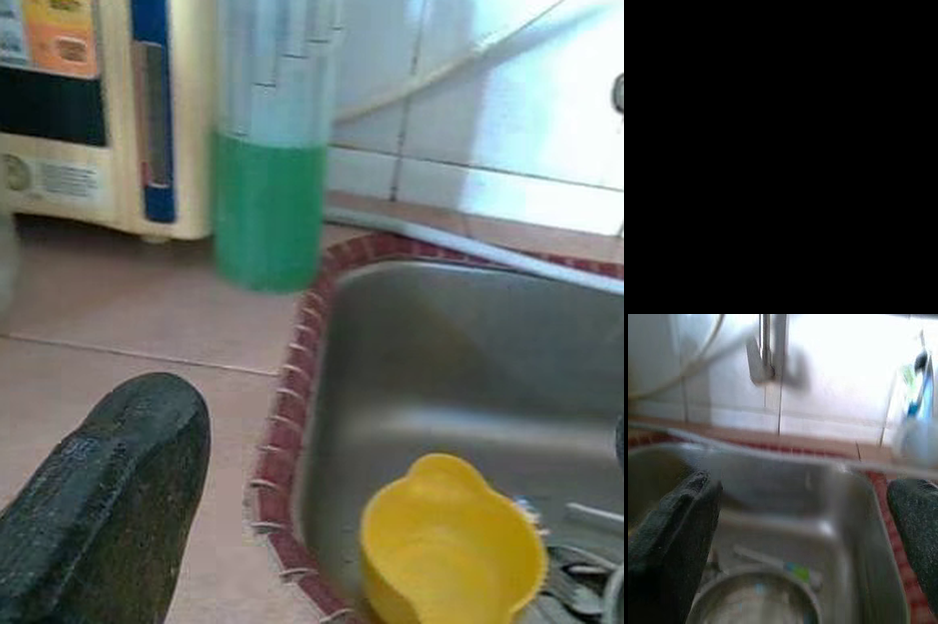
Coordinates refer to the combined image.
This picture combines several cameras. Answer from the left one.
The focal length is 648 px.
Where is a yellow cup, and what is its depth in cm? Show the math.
Position in the image: (450, 555)
Edges: (366, 503), (523, 610)
Size in pixels = √((523 - 366)² + (610 - 503)²) = 190 px
Actual size ≈ 10.5 cm
Distance = focal length × actual size / size in pixels = 648 × 10.5 / 190 = 35.8 cm
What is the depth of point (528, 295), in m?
0.460
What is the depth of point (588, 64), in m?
0.464
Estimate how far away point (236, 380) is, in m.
0.287
